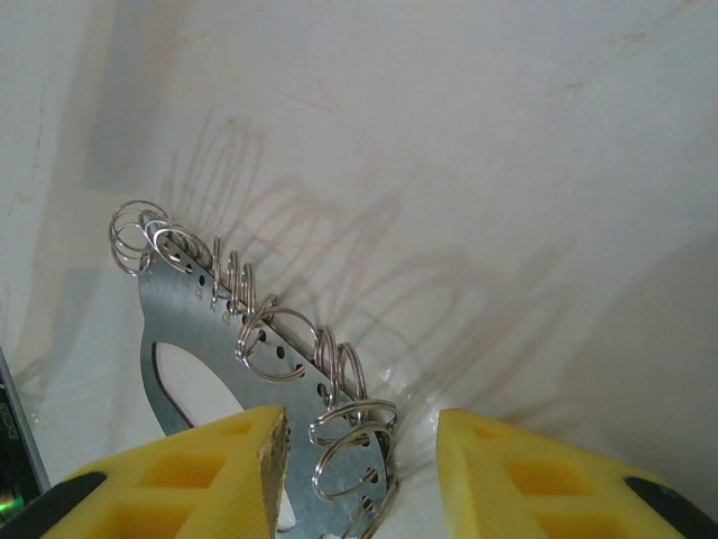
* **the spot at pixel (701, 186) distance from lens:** 75mm
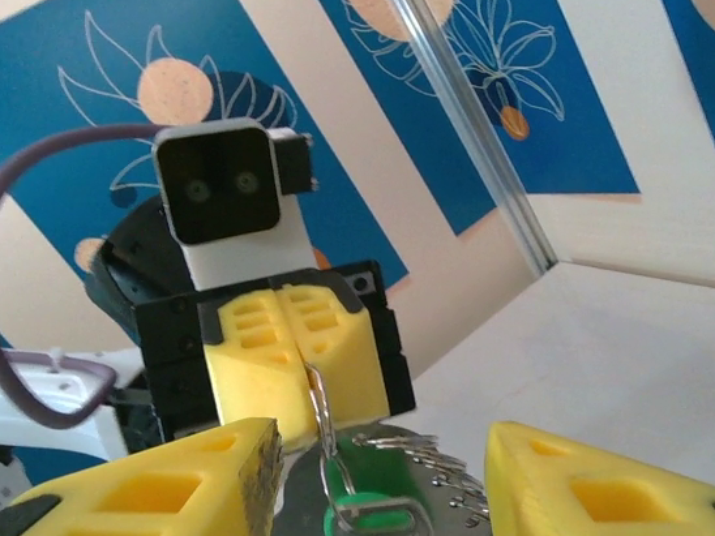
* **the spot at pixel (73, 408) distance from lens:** 312mm
